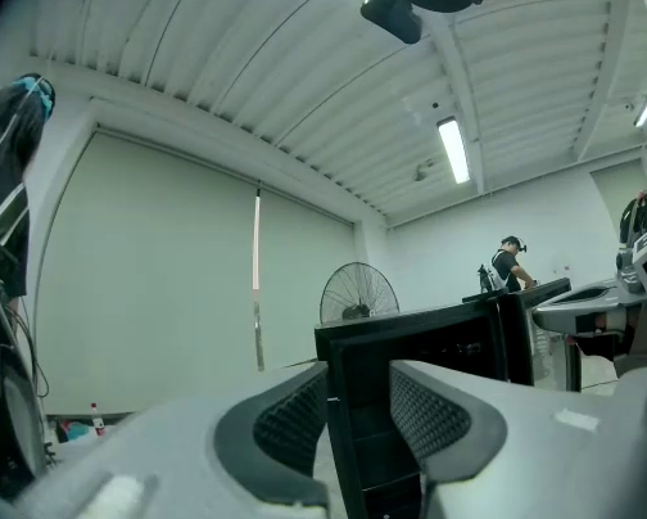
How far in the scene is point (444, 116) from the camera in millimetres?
1702

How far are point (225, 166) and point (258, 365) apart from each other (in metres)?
2.16

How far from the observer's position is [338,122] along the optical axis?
6.349 feet

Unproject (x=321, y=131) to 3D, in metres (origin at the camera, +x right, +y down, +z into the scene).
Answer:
(-0.059, -1.480, 2.054)

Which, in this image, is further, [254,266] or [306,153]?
[306,153]

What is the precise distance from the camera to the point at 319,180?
2.74 metres

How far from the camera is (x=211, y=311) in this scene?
163.5 cm

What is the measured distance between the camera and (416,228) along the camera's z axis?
3.69m

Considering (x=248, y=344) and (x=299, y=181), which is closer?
(x=248, y=344)

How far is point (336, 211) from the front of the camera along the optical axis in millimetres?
3172

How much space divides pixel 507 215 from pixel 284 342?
4120mm

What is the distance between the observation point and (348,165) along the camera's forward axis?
2609 mm

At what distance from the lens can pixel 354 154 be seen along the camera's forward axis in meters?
2.43

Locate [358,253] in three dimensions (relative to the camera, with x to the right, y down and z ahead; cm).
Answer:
(62.2, -10.7, 339.3)

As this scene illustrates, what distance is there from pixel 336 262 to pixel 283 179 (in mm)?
1431

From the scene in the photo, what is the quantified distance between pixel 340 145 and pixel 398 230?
234.3cm

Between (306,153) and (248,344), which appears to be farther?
(306,153)
